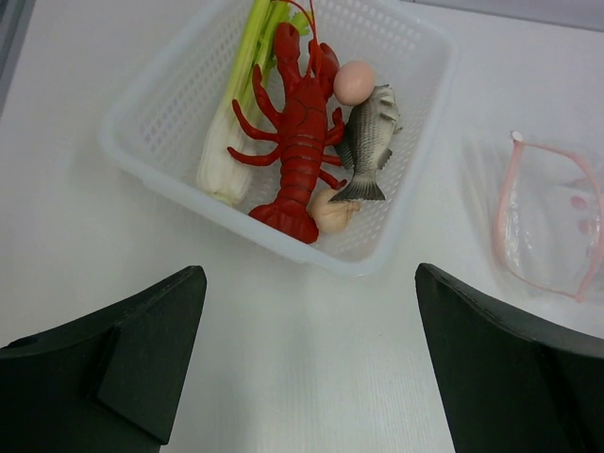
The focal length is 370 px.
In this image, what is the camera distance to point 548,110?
57.8 centimetres

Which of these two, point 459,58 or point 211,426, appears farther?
point 459,58

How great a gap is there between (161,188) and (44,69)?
28.4cm

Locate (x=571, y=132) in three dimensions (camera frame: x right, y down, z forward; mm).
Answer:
(412, -147, 567)

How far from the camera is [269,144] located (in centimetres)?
38.8

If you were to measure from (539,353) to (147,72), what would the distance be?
1.175 ft

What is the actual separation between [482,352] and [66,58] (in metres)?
0.537

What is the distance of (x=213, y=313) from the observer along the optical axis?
35.9 cm

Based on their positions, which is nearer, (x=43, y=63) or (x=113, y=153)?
(x=113, y=153)

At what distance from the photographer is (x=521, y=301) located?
43.3 cm

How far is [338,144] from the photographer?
431 mm

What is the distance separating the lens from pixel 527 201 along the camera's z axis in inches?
19.46

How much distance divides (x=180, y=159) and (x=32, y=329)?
20.9 cm

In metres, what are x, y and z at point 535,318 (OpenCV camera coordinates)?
(0.057, 0.023, 0.091)

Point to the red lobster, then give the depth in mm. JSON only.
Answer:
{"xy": [301, 133], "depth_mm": 373}

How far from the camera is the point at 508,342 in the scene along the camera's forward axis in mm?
79

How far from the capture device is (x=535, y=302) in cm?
43.6

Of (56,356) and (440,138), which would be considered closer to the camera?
(56,356)
